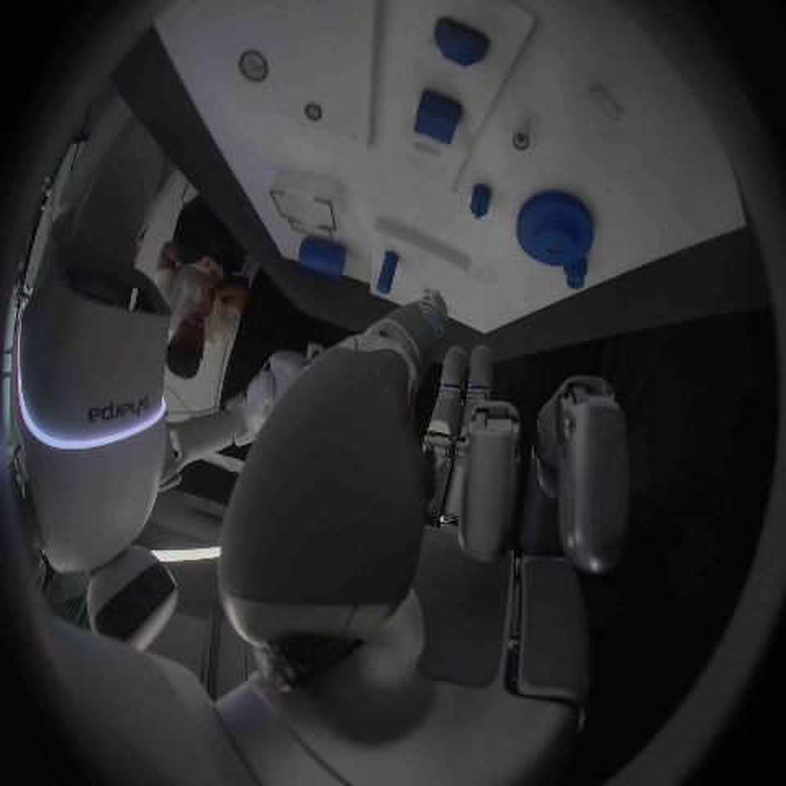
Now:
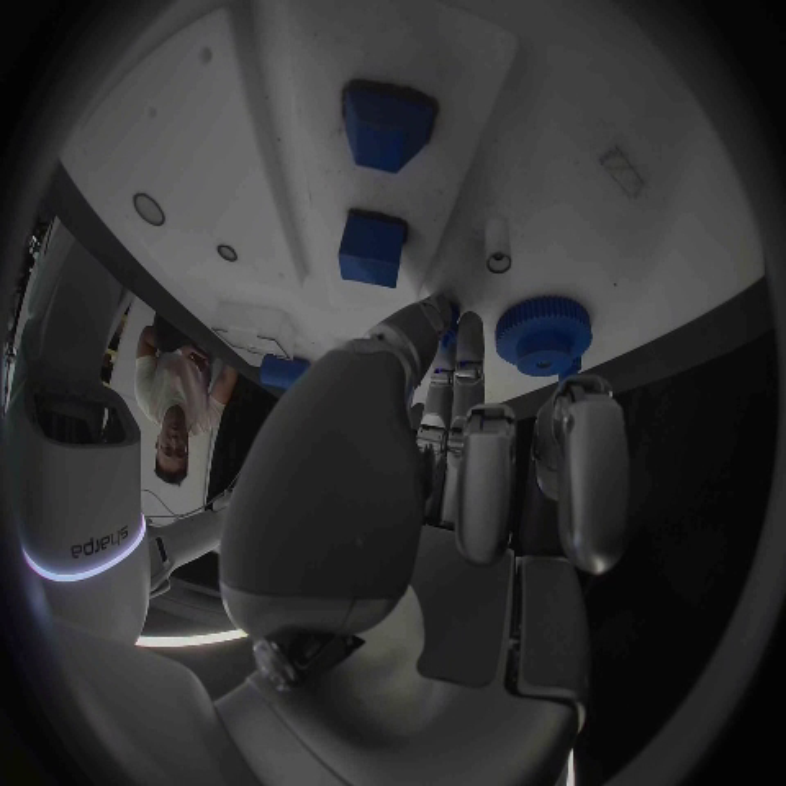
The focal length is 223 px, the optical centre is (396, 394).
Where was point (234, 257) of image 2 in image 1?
[318, 116]
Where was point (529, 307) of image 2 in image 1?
[545, 196]
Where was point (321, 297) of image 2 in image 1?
[379, 168]
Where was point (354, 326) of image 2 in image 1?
[400, 203]
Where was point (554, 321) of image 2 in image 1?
[563, 209]
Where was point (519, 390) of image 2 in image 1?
[533, 303]
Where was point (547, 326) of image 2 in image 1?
[558, 213]
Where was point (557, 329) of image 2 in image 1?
[566, 218]
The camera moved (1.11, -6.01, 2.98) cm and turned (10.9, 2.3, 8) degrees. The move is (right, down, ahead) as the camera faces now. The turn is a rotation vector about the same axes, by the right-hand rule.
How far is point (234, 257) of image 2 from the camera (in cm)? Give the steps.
Same point in image 1: (318, 116)
Lens distortion: too large to triangulate
Depth ≈ 9.4 cm
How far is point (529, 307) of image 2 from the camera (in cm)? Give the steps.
Same point in image 1: (545, 196)
Lens distortion: too large to triangulate
Depth ≈ 10.2 cm
